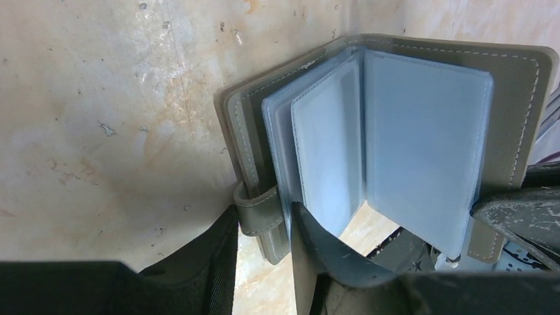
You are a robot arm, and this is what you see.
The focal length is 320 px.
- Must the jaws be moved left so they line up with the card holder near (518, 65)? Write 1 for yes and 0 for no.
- 0
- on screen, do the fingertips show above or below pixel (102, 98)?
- below
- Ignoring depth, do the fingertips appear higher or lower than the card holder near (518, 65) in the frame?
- lower
